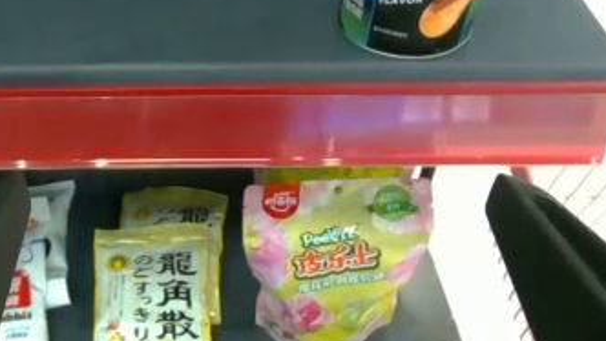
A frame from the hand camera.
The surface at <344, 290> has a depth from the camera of 25 inches.
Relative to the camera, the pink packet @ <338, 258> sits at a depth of 24 inches.
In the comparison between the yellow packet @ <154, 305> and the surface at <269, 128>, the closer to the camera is the surface at <269, 128>.
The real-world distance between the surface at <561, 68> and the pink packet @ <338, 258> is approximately 13 inches.
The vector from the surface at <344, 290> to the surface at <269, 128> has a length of 14 inches.
